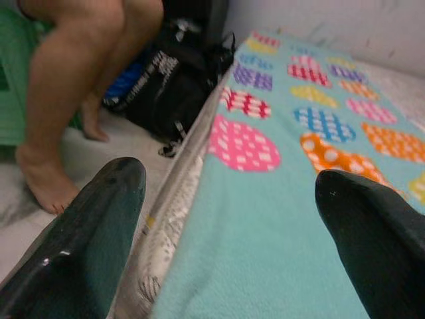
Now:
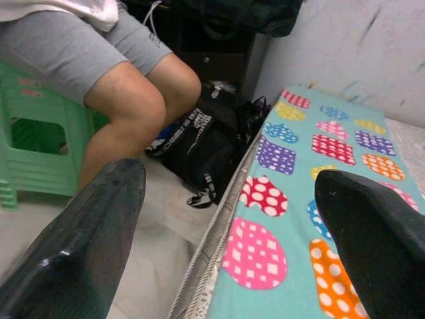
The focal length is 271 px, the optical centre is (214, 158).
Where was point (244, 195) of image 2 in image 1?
[224, 100]
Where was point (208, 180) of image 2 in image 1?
[179, 128]
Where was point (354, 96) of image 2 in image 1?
[321, 39]
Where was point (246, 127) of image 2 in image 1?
[216, 66]
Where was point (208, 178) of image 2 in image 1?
[179, 126]
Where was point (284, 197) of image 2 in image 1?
[266, 105]
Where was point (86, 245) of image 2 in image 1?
on the gripper
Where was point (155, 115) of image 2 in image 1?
[113, 20]
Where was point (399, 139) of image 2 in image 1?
[369, 74]
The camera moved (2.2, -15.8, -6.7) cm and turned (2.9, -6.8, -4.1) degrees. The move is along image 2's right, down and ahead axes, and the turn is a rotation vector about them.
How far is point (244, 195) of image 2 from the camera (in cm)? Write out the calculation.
Match in image 1: (224, 100)
Lens distortion: small
Corrected for the turn = (224, 100) rotated by (-2.9, 6.8, 4.1) degrees = (260, 116)
Parallax in y = 116 - 195 = -79 px
Pixels from centre = 116 - 158 = -42 px
Depth = (focal length * move down - pixels from centre * move ahead) / parallax = (271 * (-15.8) - (-42) * (-6.7)) / (-79) = (-4281.8 - 281.4) / (-79) = -4563.2 / (-79) = 57.8 cm
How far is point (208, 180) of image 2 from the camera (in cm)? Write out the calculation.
Match in image 1: (179, 128)
Lens distortion: small
Corrected for the turn = (179, 128) rotated by (-2.9, 6.8, 4.1) degrees = (213, 141)
Parallax in y = 141 - 180 = -39 px
Pixels from centre = 141 - 158 = -17 px
Depth = (focal length * move down - pixels from centre * move ahead) / parallax = (271 * (-15.8) - (-17) * (-6.7)) / (-39) = (-4281.8 - 113.9) / (-39) = -4395.7 / (-39) = 112.7 cm
